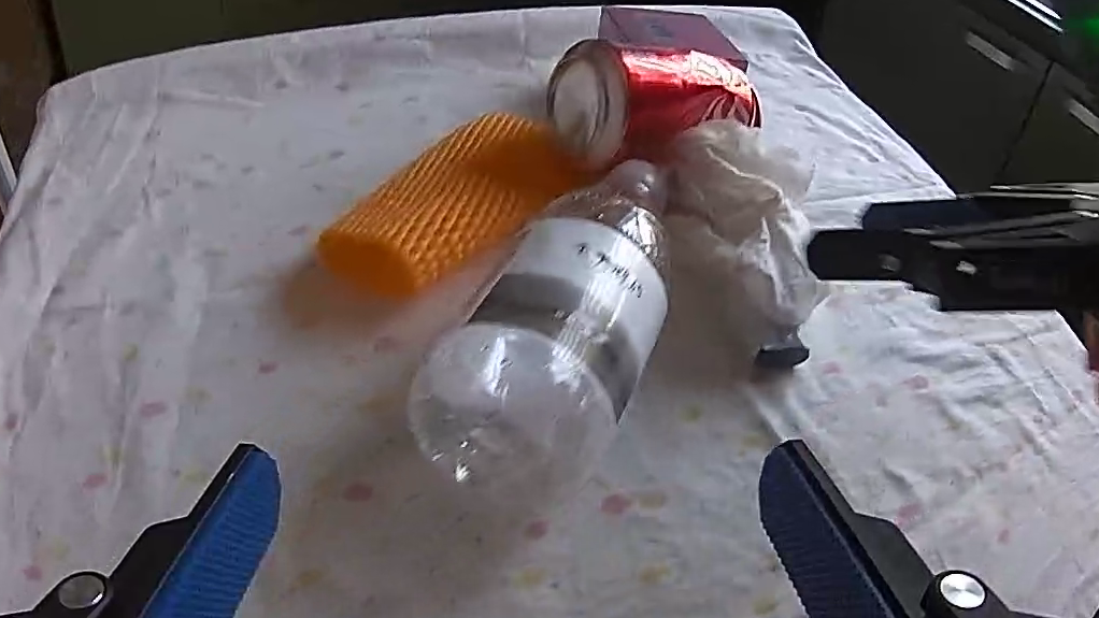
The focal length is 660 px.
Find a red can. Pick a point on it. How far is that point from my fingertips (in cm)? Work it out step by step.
Where the fingertips would meet: pixel (509, 453), depth: about 13.1 cm
Red can: pixel (615, 103), depth: about 29.6 cm
Ahead = object depth - fingertip depth = 29.6 - 13.1 = 16.5 cm
Right of the fingertips: about 4.9 cm
Down from the fingertips: about -11.7 cm
Distance = sqrt(ahead^2 + right^2 + down^2) = sqrt(16.5^2 + 4.9^2 + (-11.7)^2) = 20.8 cm
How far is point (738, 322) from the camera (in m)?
0.272
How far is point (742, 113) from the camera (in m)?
0.332
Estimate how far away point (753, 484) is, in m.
0.230
